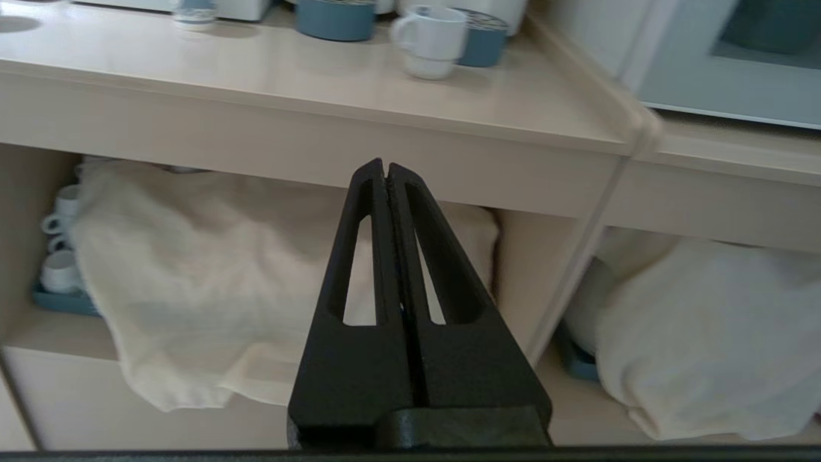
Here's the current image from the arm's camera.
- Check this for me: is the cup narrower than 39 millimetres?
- no
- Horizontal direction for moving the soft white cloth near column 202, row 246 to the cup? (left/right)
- right
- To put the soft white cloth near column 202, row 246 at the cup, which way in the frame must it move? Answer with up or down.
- up
